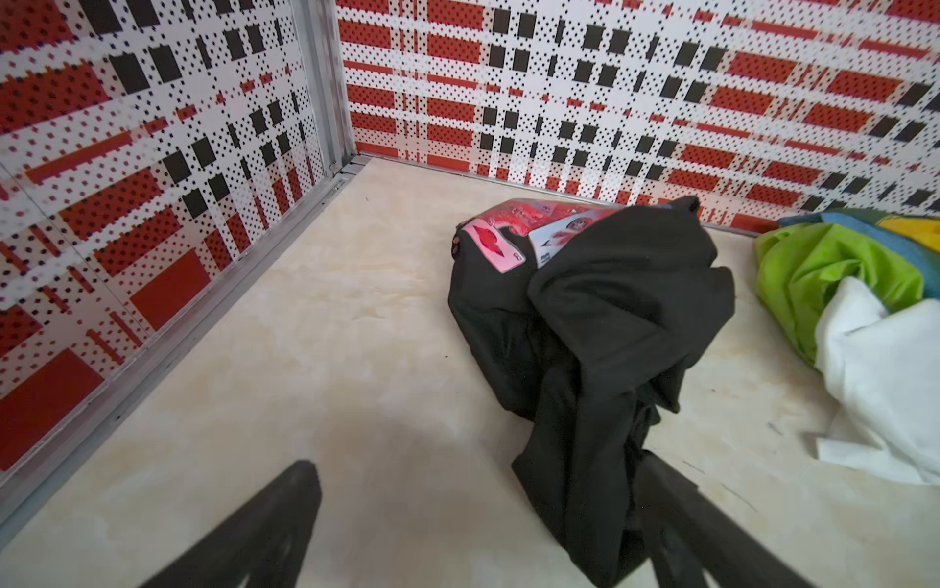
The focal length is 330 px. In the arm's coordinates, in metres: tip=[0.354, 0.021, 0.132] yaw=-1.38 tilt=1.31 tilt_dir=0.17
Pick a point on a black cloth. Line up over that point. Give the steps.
Black cloth: pixel (585, 333)
Going straight down, the gripper lands at: (454, 575)
Error right in the image ≈ 0.064 m
Error up in the image ≈ 0.081 m
Image right, in the arm's axes = (cos(yaw), sin(yaw)) = (cos(-1.38), sin(-1.38)) = (0.190, -0.982)
Image up, in the arm's axes = (-sin(yaw), cos(yaw)) = (0.982, 0.190)
Move = error right · image right + error up · image up = 0.064 · (0.190, -0.982) + 0.081 · (0.982, 0.190) = (0.092, -0.047) m
Goal = tip + move = (0.354, 0.021) + (0.092, -0.047) = (0.446, -0.026) m
Length of the move = √(0.092² + (-0.047)²) = 0.103 m
Lined up before moving (within 0.02 m)? 0.103 ≥ 0.02, so no
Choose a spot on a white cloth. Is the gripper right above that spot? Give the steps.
White cloth: pixel (866, 348)
Going straight down, the gripper lands at: (454, 575)
Error right in the image ≈ 0.303 m
Error up in the image ≈ 0.119 m
Image right, in the arm's axes = (cos(yaw), sin(yaw)) = (cos(-1.38), sin(-1.38)) = (0.190, -0.982)
Image up, in the arm's axes = (-sin(yaw), cos(yaw)) = (0.982, 0.190)
Move = error right · image right + error up · image up = 0.303 · (0.190, -0.982) + 0.119 · (0.982, 0.190) = (0.174, -0.275) m
Goal = tip + move = (0.354, 0.021) + (0.174, -0.275) = (0.528, -0.254) m
Length of the move = √(0.174² + (-0.275)²) = 0.325 m
Lined up (within 0.02 m)? 0.325 ≥ 0.02, so no
